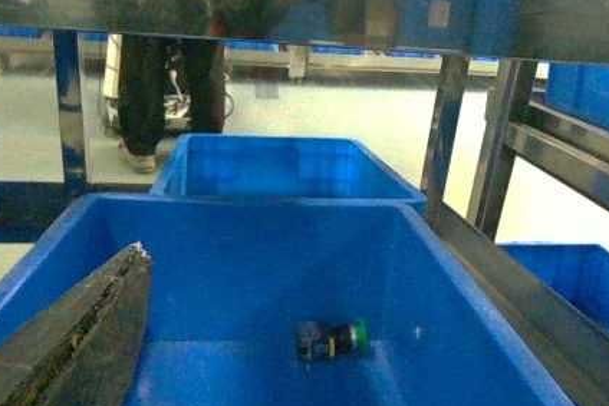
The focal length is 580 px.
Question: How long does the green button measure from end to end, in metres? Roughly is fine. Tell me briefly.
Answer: Measured end to end, the green button is approximately 0.08 m.

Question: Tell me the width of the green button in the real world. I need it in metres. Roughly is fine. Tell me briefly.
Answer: In reality, the green button is 0.04 m wide.

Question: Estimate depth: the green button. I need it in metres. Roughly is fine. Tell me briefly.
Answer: Measured from the camera, the green button is 0.62 m away.

